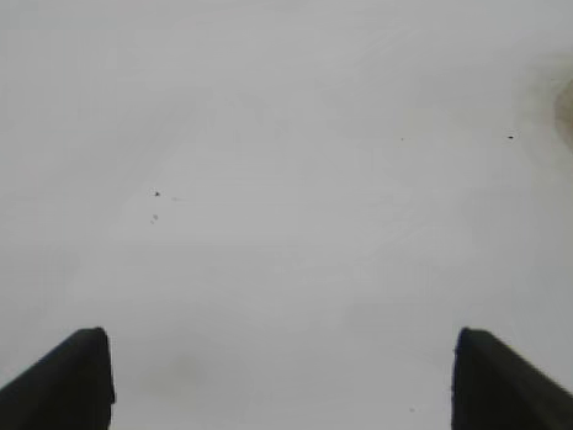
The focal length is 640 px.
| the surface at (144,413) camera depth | 0.349 m |
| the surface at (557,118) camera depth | 0.479 m |
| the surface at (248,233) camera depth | 0.419 m |
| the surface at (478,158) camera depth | 0.457 m |
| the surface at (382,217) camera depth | 0.426 m |
